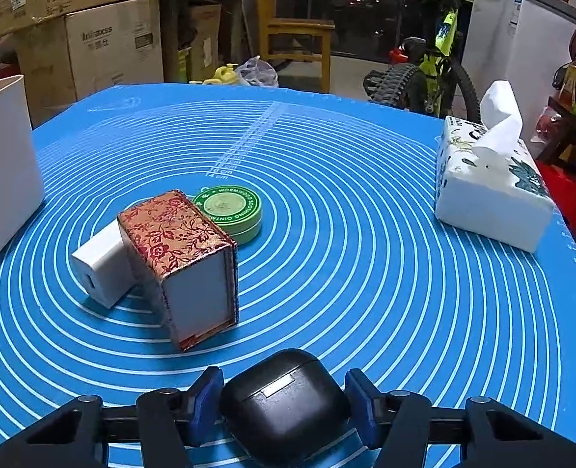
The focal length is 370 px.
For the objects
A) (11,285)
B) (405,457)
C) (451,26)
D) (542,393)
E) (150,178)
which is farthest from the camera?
(451,26)

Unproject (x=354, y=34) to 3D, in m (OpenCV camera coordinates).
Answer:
(0.549, -1.704, 2.734)

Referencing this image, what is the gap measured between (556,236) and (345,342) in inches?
9.89

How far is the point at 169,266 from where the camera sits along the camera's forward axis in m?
0.145

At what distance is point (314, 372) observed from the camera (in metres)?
0.127

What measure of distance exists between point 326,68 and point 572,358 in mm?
1873

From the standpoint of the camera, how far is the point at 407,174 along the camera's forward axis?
13.18 inches

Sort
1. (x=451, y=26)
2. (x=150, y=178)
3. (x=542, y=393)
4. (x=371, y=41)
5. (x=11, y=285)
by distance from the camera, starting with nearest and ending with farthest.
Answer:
(x=542, y=393) < (x=11, y=285) < (x=150, y=178) < (x=451, y=26) < (x=371, y=41)

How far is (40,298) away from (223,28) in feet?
5.600

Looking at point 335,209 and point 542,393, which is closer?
point 542,393

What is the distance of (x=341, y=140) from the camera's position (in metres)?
0.385

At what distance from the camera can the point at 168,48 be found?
1119 mm

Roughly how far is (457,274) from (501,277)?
0.038 m

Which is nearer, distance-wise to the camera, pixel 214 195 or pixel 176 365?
pixel 176 365

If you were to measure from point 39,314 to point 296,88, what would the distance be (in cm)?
209.5

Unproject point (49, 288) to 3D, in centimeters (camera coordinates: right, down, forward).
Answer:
(-15.8, 3.0, 20.4)

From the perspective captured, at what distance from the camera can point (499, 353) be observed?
7.06 inches

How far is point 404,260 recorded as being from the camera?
0.238 metres

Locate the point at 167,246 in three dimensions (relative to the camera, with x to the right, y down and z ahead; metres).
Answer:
(-0.053, 0.004, 0.155)

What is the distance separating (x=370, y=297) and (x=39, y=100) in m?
1.079

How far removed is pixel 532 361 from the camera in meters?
0.175

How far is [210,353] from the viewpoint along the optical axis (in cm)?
17.5

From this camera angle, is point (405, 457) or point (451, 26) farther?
point (451, 26)
